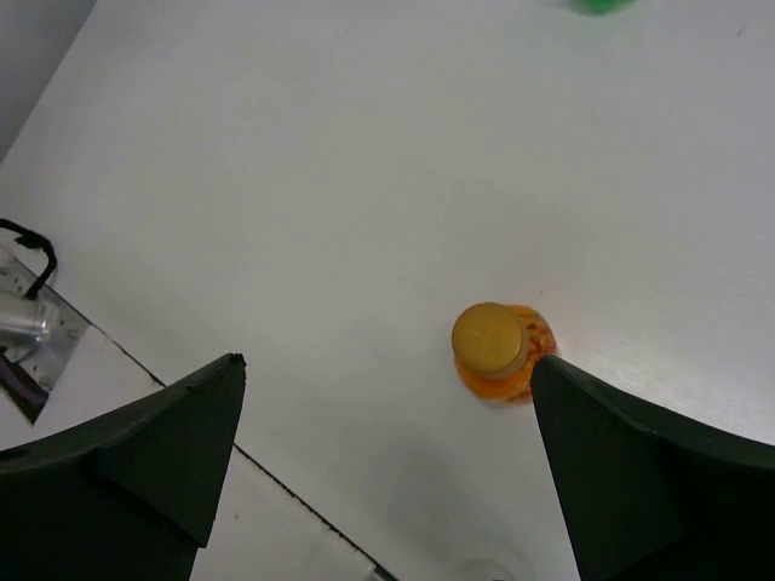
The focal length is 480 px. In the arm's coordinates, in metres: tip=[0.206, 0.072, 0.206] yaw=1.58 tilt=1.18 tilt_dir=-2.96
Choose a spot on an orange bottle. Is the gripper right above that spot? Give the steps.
Orange bottle: pixel (499, 339)
Where the gripper would land: (490, 399)
Error right in the picture ≈ 0.016 m
Error up in the picture ≈ 0.026 m
Picture right, in the arm's axes = (cos(yaw), sin(yaw)) = (cos(1.58), sin(1.58)) = (-0.009, 1.000)
Picture up, in the arm's axes = (-sin(yaw), cos(yaw)) = (-1.000, -0.009)
Move = error right × picture right + error up × picture up = 0.016 × (-0.009, 1.000) + 0.026 × (-1.000, -0.009) = (-0.026, 0.016) m
Target = tip + move = (0.206, 0.072) + (-0.026, 0.016) = (0.180, 0.088) m
Distance to move = √((-0.026)² + 0.016²) = 0.031 m
Lined up (within 0.02 m)? 0.031 ≥ 0.02, so no
